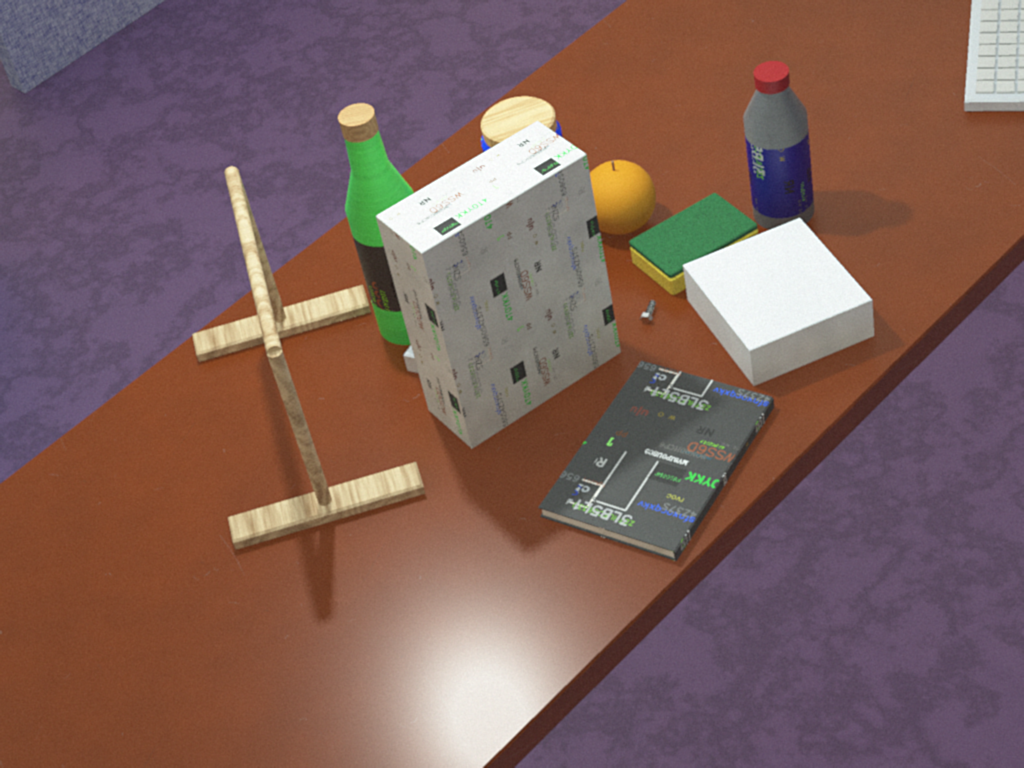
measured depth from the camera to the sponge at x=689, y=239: 1.76 meters
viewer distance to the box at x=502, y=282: 1.58 meters
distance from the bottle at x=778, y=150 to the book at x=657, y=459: 0.31 meters
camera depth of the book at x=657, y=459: 1.60 meters
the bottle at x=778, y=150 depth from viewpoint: 1.73 meters
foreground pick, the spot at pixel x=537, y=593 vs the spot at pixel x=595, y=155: The spot at pixel x=537, y=593
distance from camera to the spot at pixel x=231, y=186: 1.66 meters
